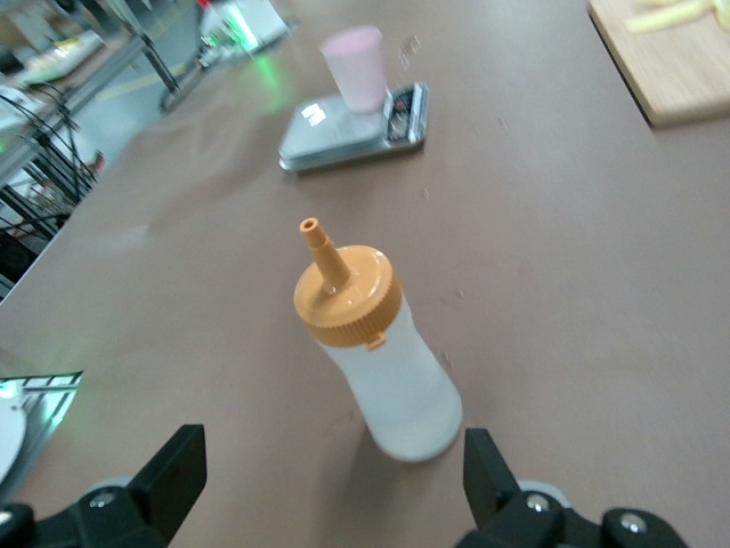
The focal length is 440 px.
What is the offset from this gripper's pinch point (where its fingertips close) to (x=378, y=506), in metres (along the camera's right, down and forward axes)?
(0.018, 0.096, 0.134)

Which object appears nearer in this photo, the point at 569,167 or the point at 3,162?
the point at 569,167

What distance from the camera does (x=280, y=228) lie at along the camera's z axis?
0.545 m

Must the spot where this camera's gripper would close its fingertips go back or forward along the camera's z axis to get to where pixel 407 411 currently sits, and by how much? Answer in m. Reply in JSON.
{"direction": "forward", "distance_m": 0.103}

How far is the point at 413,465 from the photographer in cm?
30.8

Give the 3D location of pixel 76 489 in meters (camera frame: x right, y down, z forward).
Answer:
(-0.258, 0.189, 0.387)

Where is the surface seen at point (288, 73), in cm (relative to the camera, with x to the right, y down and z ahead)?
(-16.2, -41.0, 89.1)

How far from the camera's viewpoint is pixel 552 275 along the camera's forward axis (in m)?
0.373

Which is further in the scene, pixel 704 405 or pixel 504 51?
pixel 504 51

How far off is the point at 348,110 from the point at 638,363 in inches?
18.76

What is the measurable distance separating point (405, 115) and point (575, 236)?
0.298 meters

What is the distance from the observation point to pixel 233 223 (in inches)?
23.11

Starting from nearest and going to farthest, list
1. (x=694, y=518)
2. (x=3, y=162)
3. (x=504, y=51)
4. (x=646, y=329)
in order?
(x=694, y=518), (x=646, y=329), (x=504, y=51), (x=3, y=162)

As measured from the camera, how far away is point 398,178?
0.534 m

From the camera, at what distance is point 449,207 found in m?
0.471

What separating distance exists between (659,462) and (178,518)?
26.9 centimetres

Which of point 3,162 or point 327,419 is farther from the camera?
point 3,162

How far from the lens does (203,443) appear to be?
0.496ft

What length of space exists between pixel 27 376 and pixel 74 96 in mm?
1340

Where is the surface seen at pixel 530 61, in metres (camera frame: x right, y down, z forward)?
(0.230, -0.302, 0.617)

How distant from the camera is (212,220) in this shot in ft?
1.996

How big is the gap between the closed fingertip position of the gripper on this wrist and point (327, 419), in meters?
0.197

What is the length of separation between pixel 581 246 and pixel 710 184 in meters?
0.125

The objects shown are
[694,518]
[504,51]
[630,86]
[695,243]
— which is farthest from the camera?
[504,51]

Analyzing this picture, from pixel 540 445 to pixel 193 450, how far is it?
9.16 inches

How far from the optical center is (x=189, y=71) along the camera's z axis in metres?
1.115

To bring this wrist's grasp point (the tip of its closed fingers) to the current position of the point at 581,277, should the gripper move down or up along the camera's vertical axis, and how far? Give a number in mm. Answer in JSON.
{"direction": "up", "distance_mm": 58}
